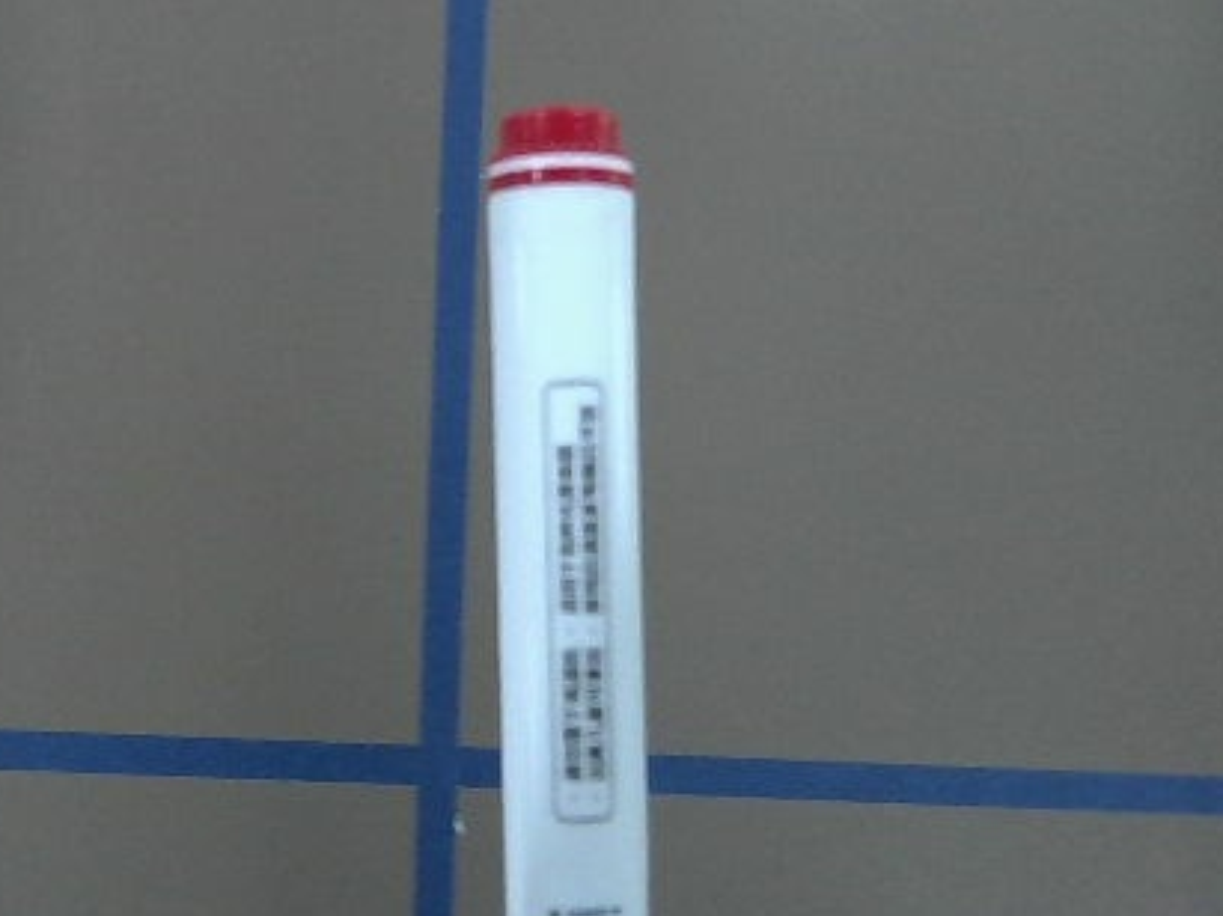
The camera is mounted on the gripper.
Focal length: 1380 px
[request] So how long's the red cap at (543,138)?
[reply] 1.2 centimetres
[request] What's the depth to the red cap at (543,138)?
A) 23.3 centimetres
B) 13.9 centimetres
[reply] B
